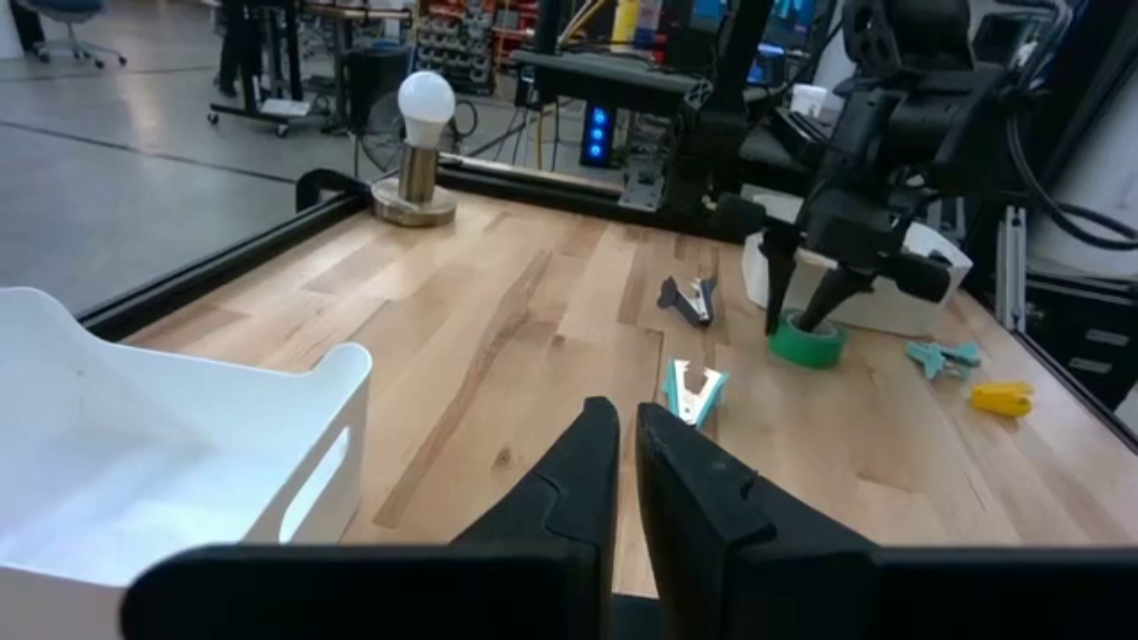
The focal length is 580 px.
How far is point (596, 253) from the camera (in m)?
0.624
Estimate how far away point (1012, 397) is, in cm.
46.5
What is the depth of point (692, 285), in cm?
57.6
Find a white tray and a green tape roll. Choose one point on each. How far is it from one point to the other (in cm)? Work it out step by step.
White tray: pixel (175, 452), depth ≈ 31.8 cm
Green tape roll: pixel (811, 349), depth ≈ 49.5 cm
Difference across the image ≈ 43.0 cm
Depth difference = 49.5 − 31.8 = 17.7 cm
Total distance = √(difference across the image² + depth difference²) = √(43.0² + 17.7²) = 46.5 cm
